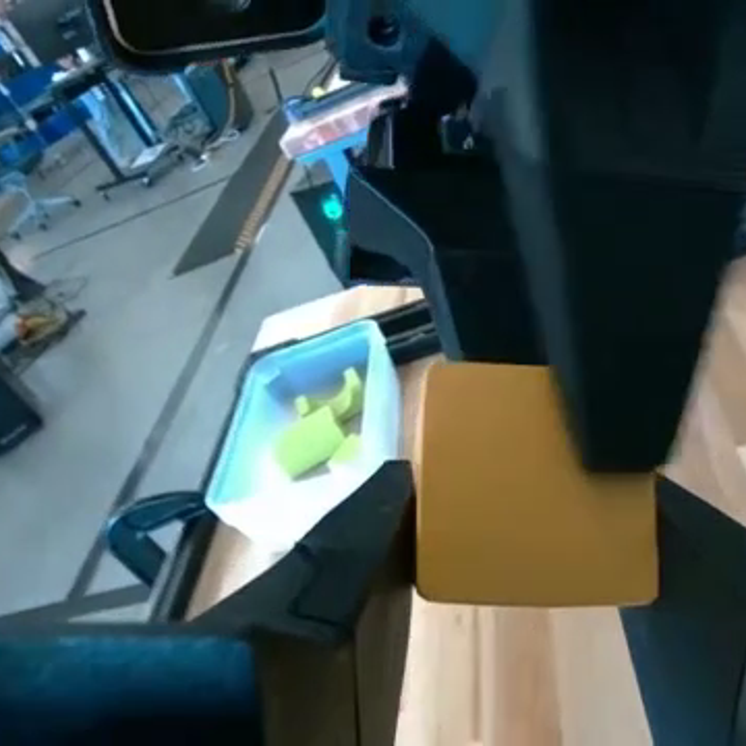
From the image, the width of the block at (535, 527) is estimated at 3.1 centimetres.
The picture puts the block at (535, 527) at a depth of 8.6 centimetres.
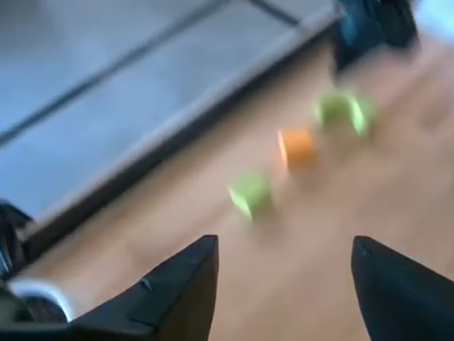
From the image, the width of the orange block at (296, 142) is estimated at 3.5 centimetres.
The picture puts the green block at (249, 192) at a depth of 35.0 centimetres.
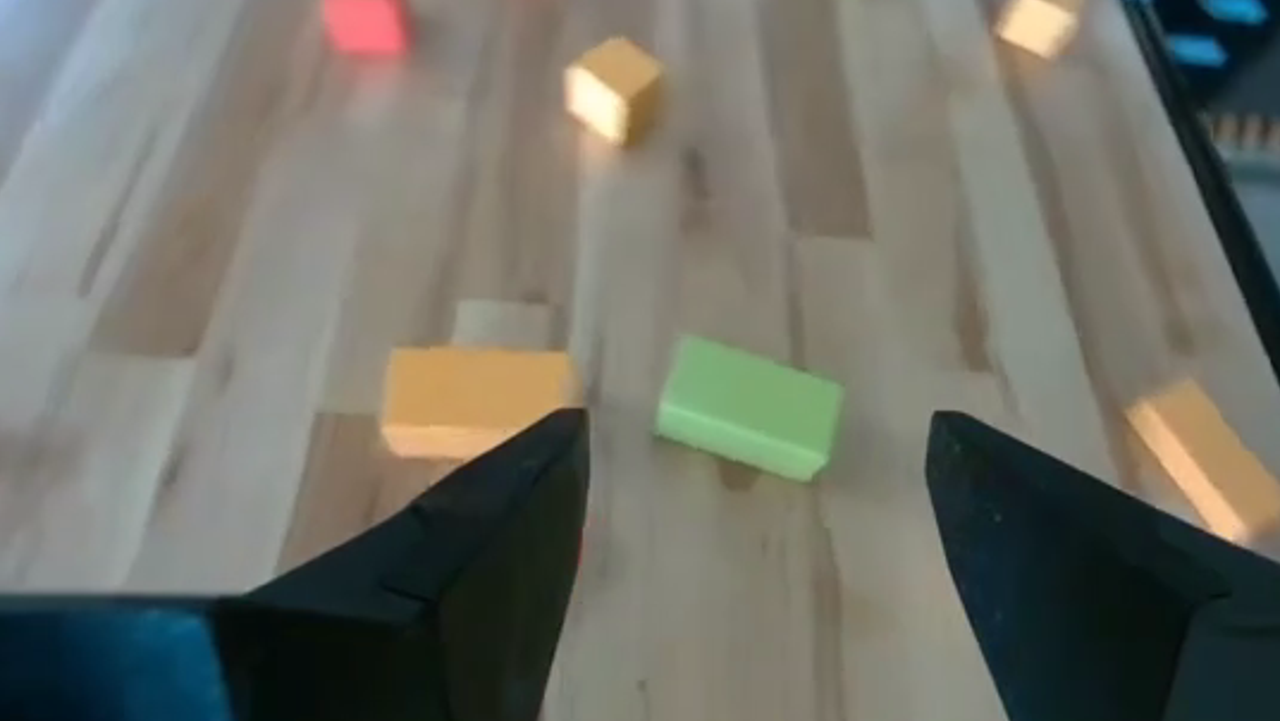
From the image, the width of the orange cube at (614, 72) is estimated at 4.0 centimetres.
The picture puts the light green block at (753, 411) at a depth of 26.6 centimetres.
